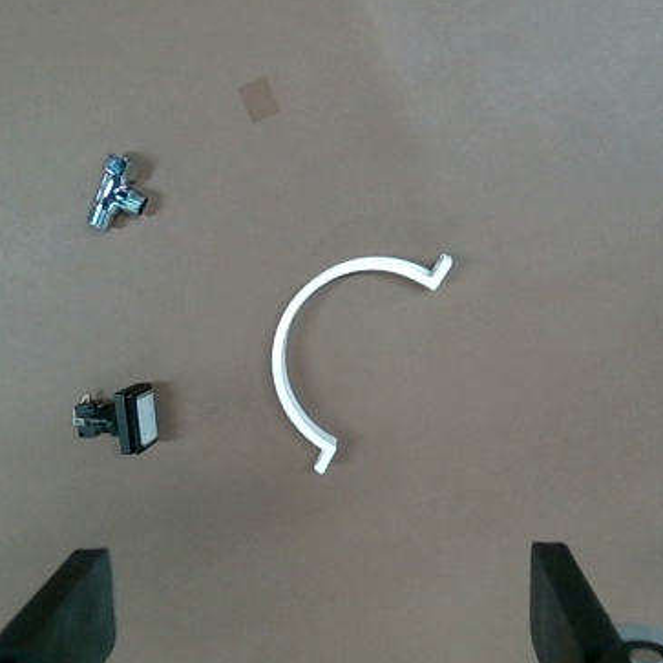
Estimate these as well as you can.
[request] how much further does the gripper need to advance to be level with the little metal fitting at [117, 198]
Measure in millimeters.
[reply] About 386 mm.
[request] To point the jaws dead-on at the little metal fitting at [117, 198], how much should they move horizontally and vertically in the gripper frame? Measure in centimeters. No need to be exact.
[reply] Move the gripper 18 cm to the left and 10 cm up.
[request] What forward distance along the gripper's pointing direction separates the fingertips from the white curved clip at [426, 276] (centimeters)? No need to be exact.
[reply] It's 39 cm.
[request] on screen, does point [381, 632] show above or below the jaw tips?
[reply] Point [381, 632] appears below the jaw tips in the photo.
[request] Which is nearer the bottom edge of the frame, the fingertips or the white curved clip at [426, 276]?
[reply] The fingertips are closer to the bottom edge than the white curved clip at [426, 276].
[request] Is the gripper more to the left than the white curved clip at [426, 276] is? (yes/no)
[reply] Yes.
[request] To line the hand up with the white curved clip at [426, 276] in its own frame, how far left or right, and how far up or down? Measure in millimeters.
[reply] To line the gripper up with the white curved clip at [426, 276] in its own frame, it should move 54 mm to the right and 41 mm up.
